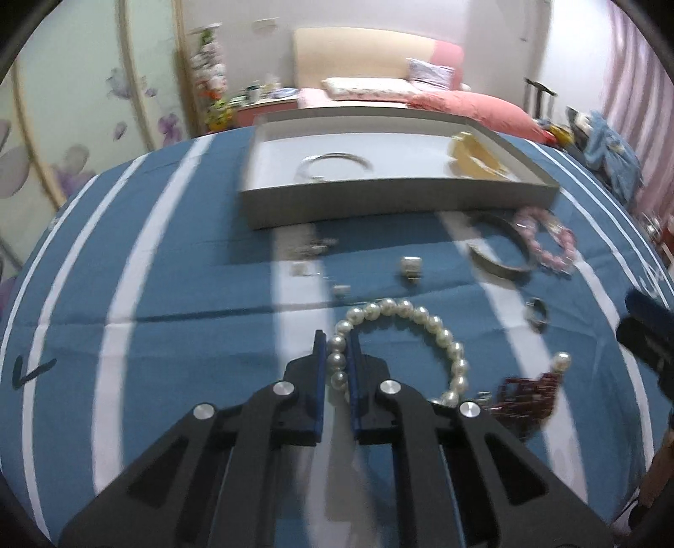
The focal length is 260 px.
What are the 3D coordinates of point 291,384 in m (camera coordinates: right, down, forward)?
(-0.015, 0.036, 0.079)

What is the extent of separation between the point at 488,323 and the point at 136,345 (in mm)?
217

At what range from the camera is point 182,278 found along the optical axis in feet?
0.506

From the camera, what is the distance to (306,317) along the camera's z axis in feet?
0.455

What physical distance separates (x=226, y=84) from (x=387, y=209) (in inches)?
82.78

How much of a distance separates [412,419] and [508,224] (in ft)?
0.645

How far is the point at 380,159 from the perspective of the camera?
0.842 feet

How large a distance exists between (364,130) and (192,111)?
82.21 inches

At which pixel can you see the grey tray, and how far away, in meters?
[400,198], 0.181 meters

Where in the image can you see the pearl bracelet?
[421, 321]

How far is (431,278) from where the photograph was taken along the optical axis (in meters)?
0.156

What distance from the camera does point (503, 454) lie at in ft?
0.149

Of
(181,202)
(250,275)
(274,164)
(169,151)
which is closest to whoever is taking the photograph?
(250,275)

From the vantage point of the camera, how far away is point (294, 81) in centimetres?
164.4

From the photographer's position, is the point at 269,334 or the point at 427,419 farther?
the point at 269,334

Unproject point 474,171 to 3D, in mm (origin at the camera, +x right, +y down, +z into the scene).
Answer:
(141, -105, 223)

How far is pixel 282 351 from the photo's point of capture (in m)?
0.126

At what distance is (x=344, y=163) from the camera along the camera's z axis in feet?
0.810

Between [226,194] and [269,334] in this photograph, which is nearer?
[269,334]
